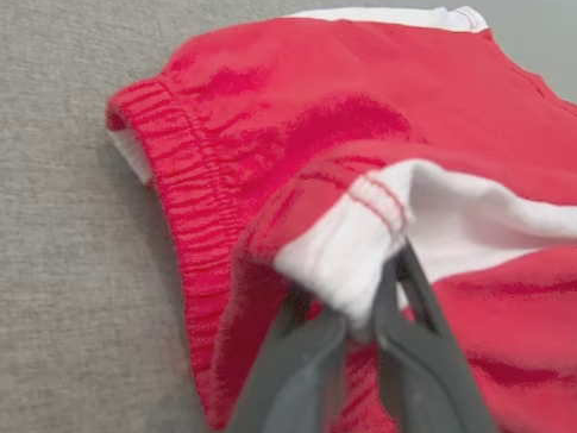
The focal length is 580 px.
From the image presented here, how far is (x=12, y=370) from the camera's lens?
14.0 cm

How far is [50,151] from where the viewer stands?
0.177 m

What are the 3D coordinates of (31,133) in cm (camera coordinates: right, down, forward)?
(-7.3, -2.4, 17.8)

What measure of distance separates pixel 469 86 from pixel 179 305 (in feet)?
0.644

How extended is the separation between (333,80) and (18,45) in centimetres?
10.6

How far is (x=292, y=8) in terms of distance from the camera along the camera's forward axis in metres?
0.299

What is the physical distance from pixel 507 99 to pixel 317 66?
0.418ft

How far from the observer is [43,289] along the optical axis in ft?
0.502

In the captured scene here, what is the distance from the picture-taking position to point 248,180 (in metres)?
0.173

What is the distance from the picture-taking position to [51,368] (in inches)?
5.67

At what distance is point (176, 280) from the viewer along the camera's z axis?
0.172m

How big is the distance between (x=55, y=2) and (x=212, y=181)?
0.102 meters

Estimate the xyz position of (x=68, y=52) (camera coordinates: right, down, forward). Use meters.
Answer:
(-0.073, -0.055, 0.203)

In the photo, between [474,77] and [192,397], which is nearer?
[192,397]

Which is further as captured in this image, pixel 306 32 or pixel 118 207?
pixel 306 32

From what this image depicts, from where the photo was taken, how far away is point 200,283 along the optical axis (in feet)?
0.517

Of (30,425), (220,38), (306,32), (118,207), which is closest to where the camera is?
(30,425)

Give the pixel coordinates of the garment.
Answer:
(346,94)
